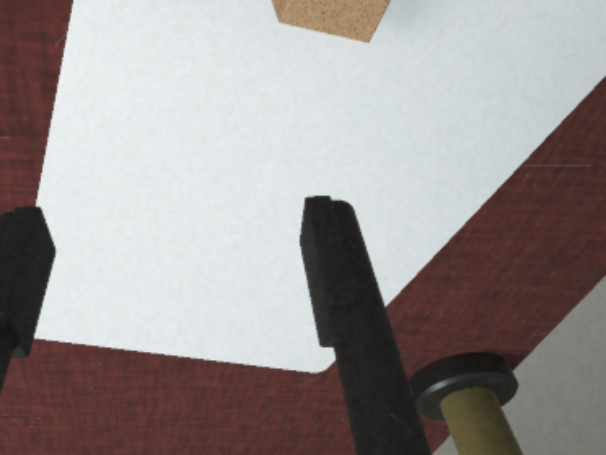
> How far from the camera would you say pixel 228,322 is?
39.9cm
> Please determine how far apart pixel 228,322 and pixel 13,446 are.
29.5cm
> Which of these two is further from the camera: pixel 25,441, pixel 579,219?
pixel 25,441
> Tell me the distance from the viewpoint to pixel 429,248.
37.1cm
> Which is closer to where the photo was taken from, pixel 365,159 or pixel 13,446?
pixel 365,159
> What distance separates pixel 365,159 from pixel 429,248?
10.2cm
> does pixel 160,74 sit further than 50cm away from the lens
Write 1 for yes and 0 for no.
0
> How far would I have to move to get from pixel 579,219 to pixel 25,441 in a straight line?
51.8cm
